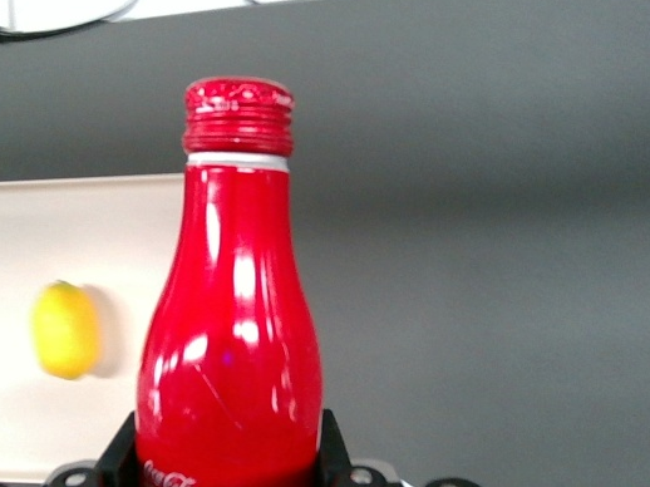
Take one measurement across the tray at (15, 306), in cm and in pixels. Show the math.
Real size ≈ 27.2 cm
Endpoints: (15, 182), (15, 482)
Size in pixels = 482 - 182 = 300 px
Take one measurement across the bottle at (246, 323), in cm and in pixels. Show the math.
Real size ≈ 4.2 cm
Endpoints: (151, 323), (313, 323)
Size in pixels = 313 - 151 = 162 px
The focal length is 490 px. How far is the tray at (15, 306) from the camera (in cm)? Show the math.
Distance = focal length * real size / size in pixels = 490 * 27.2 / 300 = 44.4 cm
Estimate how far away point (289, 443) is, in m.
0.12
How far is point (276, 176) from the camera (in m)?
0.12
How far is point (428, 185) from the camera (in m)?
0.41
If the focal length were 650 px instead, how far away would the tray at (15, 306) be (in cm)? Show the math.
Distance = focal length * real size / size in pixels = 650 * 27.2 / 300 = 58.9 cm
